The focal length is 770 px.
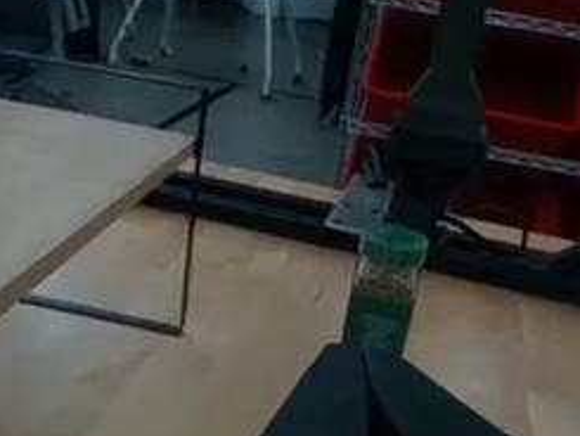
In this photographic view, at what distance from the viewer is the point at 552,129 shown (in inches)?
81.16

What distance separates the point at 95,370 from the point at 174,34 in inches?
187.86

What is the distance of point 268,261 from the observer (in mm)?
714

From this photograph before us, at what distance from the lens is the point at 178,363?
532 millimetres

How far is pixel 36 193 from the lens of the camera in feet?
1.26

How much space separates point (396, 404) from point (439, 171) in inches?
25.47

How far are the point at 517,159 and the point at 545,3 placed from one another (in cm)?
41.1

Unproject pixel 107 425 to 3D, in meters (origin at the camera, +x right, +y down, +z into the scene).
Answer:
(-0.109, 0.125, 0.457)

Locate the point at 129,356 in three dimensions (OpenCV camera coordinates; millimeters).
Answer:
(-112, 96, 530)

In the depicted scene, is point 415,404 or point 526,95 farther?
point 526,95

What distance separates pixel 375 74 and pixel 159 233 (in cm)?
142.9

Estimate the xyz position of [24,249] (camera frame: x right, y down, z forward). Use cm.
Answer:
(-11.1, 1.4, 32.3)

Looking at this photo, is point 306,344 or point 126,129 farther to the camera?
point 306,344

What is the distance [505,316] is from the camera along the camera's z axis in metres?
0.68

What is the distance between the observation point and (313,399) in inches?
3.34

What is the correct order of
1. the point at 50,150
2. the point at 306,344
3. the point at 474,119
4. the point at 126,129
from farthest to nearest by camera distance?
the point at 474,119
the point at 306,344
the point at 126,129
the point at 50,150

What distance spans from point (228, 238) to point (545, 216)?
5.129 ft

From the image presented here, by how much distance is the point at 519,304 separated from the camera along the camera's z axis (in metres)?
0.70

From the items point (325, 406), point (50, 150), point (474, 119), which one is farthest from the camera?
point (474, 119)

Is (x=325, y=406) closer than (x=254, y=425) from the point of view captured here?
Yes

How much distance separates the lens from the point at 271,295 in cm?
65.1

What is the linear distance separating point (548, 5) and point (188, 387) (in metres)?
1.77

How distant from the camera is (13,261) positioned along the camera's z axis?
0.31 meters
